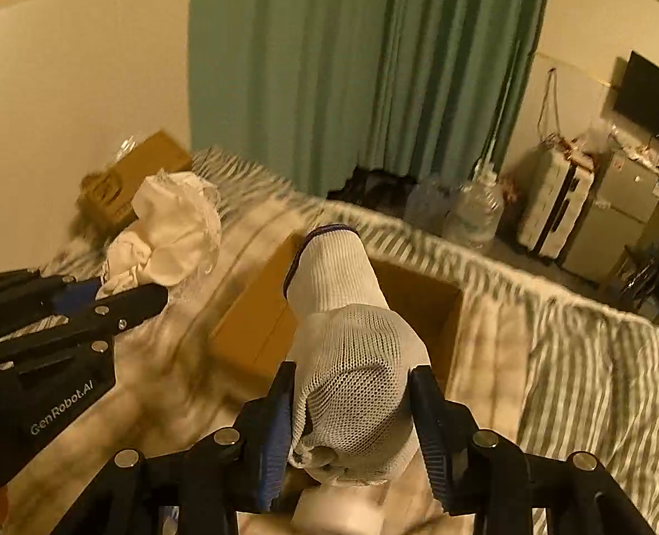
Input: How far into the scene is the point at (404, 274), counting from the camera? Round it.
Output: About 39 cm.
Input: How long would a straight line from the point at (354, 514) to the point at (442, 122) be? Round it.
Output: About 229 cm.
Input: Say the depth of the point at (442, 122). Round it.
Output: About 206 cm.
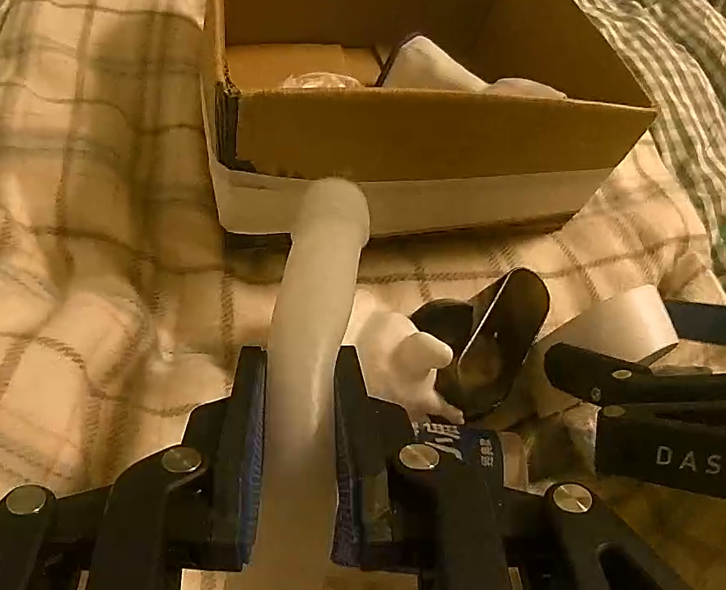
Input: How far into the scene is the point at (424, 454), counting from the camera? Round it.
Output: About 8 cm.
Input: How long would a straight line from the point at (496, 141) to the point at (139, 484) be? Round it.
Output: About 19 cm.
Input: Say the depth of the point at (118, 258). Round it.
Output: About 22 cm.
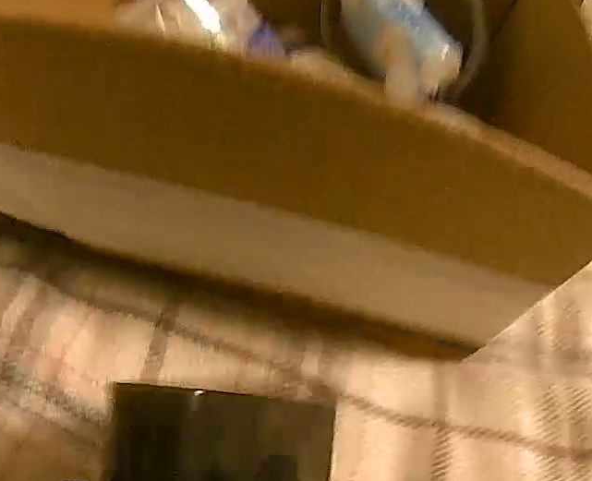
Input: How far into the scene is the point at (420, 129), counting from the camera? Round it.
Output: About 13 cm.
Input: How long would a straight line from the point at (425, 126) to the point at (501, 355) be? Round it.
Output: About 13 cm.
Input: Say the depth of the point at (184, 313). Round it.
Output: About 19 cm.
